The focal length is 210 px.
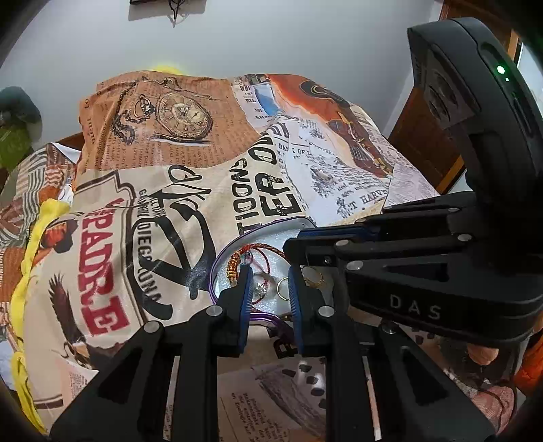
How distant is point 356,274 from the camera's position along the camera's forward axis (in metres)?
0.071

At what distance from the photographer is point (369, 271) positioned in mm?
69

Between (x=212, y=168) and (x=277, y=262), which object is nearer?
(x=277, y=262)

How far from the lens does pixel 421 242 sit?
0.227 ft

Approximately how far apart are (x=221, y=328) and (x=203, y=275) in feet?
0.308

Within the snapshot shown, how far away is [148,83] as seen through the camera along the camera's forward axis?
30.0 centimetres

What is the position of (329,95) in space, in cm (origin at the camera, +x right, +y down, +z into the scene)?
(16.8, -36.0, 51.9)

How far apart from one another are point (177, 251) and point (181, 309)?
4.7cm

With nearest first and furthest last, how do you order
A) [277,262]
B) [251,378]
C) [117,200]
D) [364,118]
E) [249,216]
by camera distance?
[251,378], [277,262], [249,216], [117,200], [364,118]

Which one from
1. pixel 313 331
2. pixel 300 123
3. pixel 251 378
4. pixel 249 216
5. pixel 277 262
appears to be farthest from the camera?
pixel 300 123

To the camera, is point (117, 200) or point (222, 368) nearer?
point (222, 368)

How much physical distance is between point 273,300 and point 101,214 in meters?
0.189

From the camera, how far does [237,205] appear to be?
0.677 ft

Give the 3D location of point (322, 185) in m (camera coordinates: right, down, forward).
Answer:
(0.063, -0.042, 0.251)

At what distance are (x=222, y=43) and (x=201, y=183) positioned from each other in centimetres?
108.9

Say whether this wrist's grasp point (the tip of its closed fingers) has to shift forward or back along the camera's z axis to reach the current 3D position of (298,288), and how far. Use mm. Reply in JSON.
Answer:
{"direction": "back", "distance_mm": 36}

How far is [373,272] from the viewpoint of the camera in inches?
2.65

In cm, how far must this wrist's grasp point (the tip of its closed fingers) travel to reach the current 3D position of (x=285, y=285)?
2.3

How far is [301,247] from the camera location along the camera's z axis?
0.438 ft

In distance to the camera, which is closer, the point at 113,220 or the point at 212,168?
the point at 113,220

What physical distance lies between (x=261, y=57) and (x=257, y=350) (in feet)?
4.426

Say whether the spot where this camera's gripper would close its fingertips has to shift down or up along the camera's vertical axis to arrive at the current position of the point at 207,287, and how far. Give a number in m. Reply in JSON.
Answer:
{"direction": "down", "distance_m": 0.020}

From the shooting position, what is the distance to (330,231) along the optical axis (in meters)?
0.135

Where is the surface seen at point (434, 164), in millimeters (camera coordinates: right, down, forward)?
(1421, -477, 1374)

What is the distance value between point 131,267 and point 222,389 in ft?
0.377

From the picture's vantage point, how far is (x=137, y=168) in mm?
278

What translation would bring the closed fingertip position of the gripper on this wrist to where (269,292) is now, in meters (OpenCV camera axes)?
(-0.002, 0.017, 0.010)
